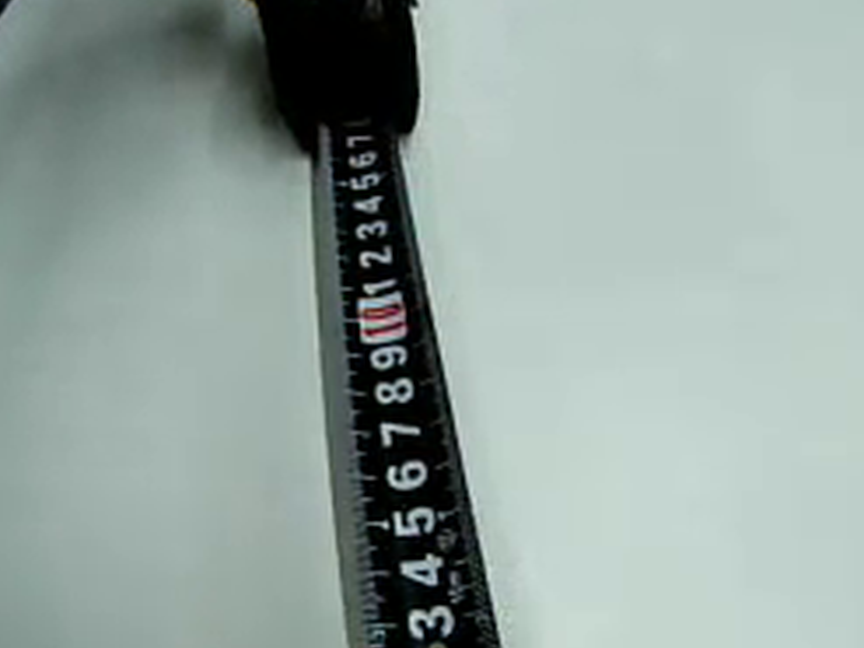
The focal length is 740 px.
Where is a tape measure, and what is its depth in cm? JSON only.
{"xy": [428, 635], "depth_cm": 12.6}
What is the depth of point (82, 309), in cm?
18.0
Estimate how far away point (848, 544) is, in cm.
14.4
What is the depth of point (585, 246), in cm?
19.0
